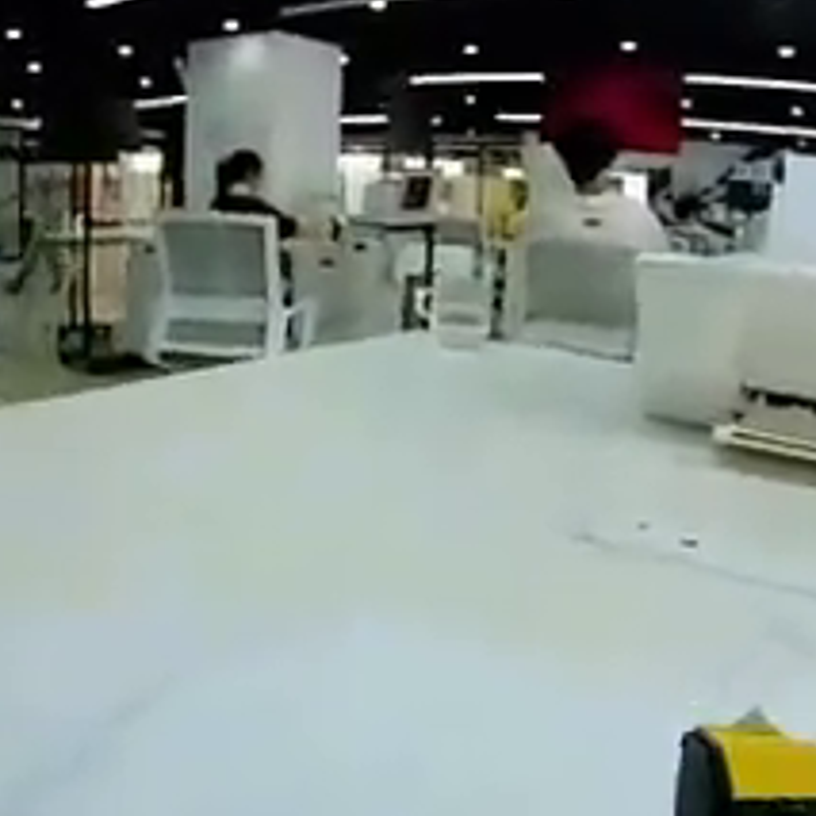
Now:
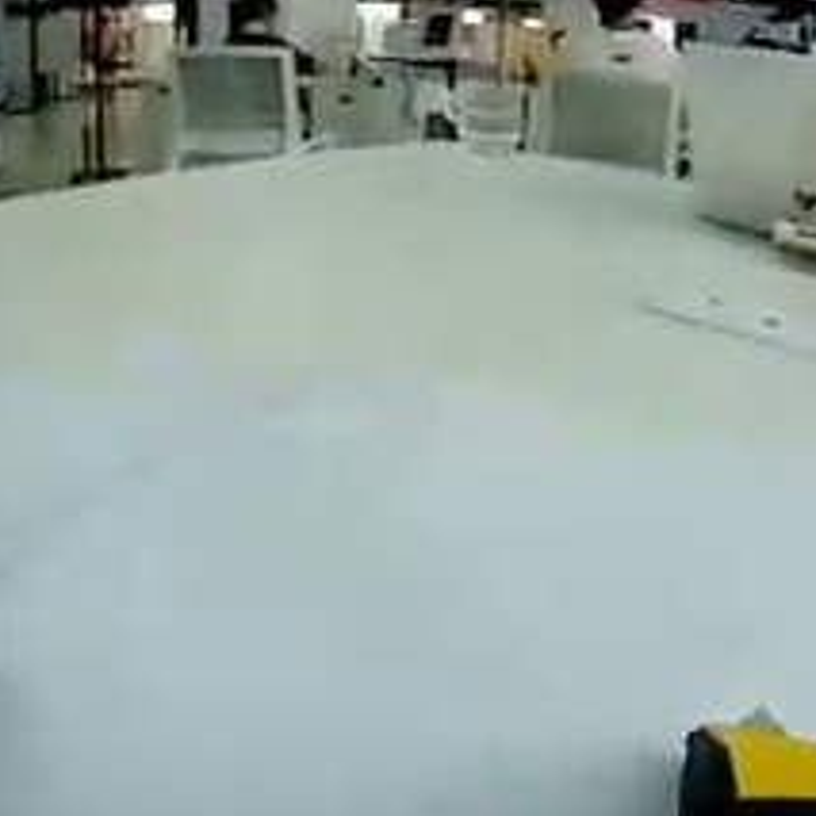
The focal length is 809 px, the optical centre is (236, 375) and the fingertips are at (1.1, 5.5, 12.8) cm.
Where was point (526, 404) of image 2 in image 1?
[463, 646]
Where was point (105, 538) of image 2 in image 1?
[122, 769]
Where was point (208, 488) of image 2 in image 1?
[205, 726]
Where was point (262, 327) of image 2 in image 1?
[248, 569]
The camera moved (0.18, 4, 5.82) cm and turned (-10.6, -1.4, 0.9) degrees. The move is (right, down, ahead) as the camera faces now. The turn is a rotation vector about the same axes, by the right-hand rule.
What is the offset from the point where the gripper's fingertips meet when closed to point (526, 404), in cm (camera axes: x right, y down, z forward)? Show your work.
In image 1: (463, 646)
Lens distortion: too large to triangulate
Depth ≈ 24.1 cm
Right of the camera ≈ 9.0 cm
Down from the camera ≈ 0.9 cm
From the fingertips = (right, down, depth) − fingertips = (9.0, 0.9, 24.1) − (1.1, 5.5, 12.8) = (7.9, -4.6, 11.3) cm
Between the fingers? no
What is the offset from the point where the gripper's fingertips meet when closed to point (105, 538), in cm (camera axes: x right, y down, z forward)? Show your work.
In image 1: (122, 769)
Lens distortion: too large to triangulate
Depth ≈ 17.2 cm
Right of the camera = (x − centre x) × depth ÷ focal length = (105 − 236) × 17.2 ÷ 809 = -2.8 cm
Down from the camera = (y − centre y) × depth ÷ focal length = (538 − 375) × 17.2 ÷ 809 = 3.5 cm
From the fingertips = (right, down, depth) − fingertips = (-2.8, 3.5, 17.2) − (1.1, 5.5, 12.8) = (-3.9, -2.0, 4.4) cm
Between the fingers? no
